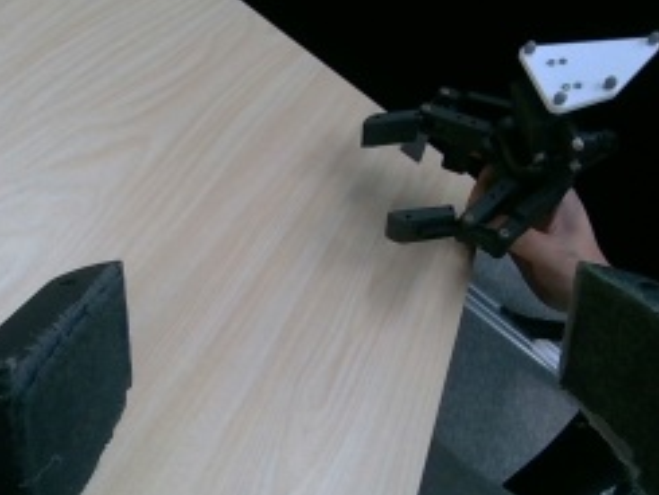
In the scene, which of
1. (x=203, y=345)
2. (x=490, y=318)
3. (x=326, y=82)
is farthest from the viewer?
(x=490, y=318)

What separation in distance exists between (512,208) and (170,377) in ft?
0.74

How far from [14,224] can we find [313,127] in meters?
0.24

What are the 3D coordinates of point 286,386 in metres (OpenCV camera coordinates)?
(-0.023, 0.072, 0.302)

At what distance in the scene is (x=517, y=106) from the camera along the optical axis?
14.93 inches

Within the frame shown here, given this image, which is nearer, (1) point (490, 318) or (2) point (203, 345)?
(2) point (203, 345)

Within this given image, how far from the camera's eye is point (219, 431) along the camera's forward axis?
268mm

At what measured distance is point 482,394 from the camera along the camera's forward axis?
46.61 inches

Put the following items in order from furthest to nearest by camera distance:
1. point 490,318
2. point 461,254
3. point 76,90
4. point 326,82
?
point 490,318, point 326,82, point 461,254, point 76,90

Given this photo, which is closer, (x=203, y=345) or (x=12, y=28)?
(x=203, y=345)

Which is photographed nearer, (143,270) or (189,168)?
(143,270)

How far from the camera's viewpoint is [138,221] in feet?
1.03

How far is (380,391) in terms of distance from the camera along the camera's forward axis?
13.15 inches

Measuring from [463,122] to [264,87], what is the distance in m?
0.15

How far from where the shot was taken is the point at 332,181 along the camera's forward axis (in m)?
0.43

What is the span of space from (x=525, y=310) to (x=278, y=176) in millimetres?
1043

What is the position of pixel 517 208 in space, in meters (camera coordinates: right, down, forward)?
(0.114, -0.024, 0.364)

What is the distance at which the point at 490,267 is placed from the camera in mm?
1257

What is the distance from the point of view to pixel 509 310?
131.9 centimetres

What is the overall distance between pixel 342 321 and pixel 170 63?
22.1cm

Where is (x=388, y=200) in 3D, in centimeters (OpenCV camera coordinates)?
(4.4, -3.6, 45.0)

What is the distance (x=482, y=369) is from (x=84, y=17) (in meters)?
1.05

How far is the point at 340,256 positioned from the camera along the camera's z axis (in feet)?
1.25
